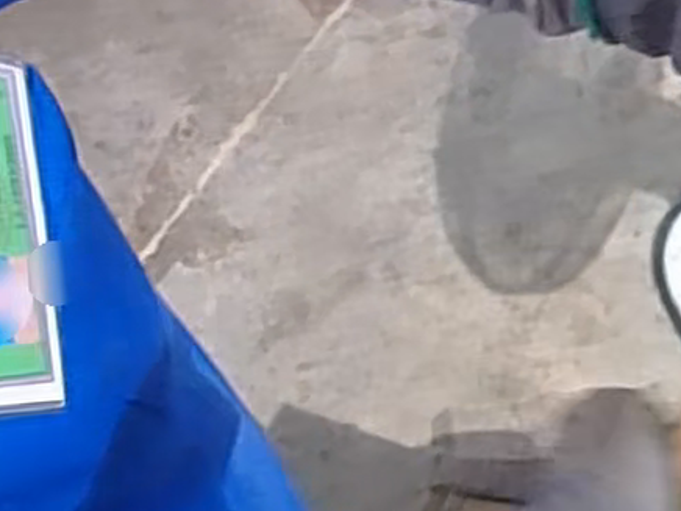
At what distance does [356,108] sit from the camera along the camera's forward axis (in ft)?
5.137

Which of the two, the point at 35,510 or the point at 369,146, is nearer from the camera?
the point at 35,510

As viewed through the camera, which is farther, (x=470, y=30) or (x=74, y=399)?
(x=470, y=30)

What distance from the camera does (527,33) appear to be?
159.3 cm

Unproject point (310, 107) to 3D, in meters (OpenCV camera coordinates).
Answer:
(-0.043, -0.208, 1.564)

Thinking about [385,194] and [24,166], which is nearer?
[24,166]

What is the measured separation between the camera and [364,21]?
1.600m

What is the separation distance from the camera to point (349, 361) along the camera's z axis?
1.457 m

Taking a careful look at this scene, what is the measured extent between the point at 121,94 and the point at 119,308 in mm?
1286

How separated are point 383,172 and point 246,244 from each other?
0.213 metres

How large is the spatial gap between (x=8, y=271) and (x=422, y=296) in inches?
47.64

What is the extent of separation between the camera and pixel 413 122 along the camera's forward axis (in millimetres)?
1566

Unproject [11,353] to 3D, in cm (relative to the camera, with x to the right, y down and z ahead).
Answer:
(-8.5, 2.5, 28.8)

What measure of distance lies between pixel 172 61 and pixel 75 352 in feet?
4.339

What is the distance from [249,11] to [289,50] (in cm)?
8.6

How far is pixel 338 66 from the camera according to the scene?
1585mm

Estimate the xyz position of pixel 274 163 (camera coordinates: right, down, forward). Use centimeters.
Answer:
(-9.1, -12.7, 153.5)

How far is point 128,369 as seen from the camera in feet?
1.058

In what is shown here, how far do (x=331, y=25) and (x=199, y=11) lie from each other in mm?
195

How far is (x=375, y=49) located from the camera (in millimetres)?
1595

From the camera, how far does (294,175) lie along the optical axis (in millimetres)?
1532
